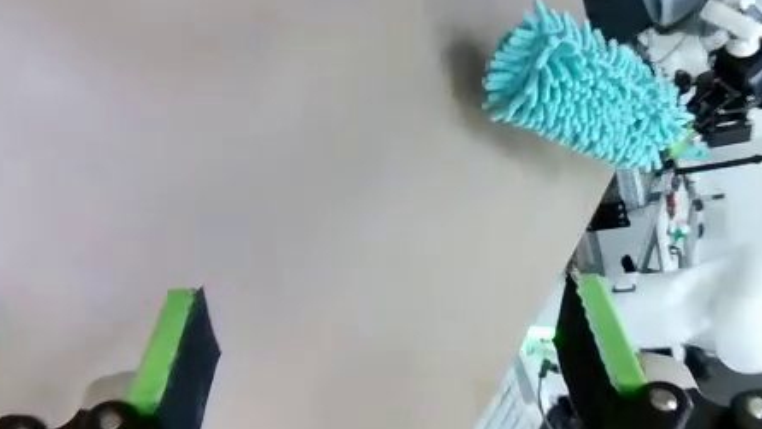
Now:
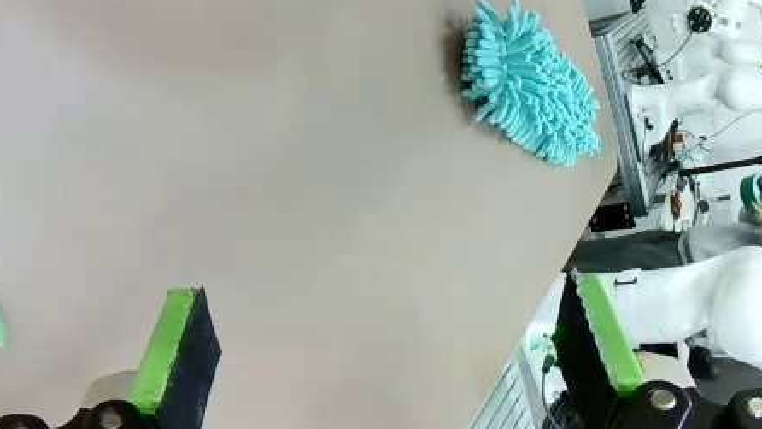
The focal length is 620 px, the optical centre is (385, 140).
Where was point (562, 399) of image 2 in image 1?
[560, 403]
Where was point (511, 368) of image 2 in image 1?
[508, 373]
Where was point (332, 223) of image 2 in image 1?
[326, 233]
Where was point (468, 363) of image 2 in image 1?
[468, 374]
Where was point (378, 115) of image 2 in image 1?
[375, 117]
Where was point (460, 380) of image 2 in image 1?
[460, 392]
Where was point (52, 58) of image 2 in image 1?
[22, 61]
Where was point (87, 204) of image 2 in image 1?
[62, 220]
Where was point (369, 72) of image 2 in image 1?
[366, 72]
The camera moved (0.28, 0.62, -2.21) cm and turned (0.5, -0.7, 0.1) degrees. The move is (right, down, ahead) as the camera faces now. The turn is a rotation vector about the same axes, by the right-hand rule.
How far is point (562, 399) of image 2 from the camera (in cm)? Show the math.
In image 1: (560, 403)
Lens distortion: too large to triangulate
Depth by eye ≈ 96.8 cm
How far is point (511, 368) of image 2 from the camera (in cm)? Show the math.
In image 1: (508, 373)
Lens distortion: too large to triangulate
Depth by eye ≈ 86.4 cm
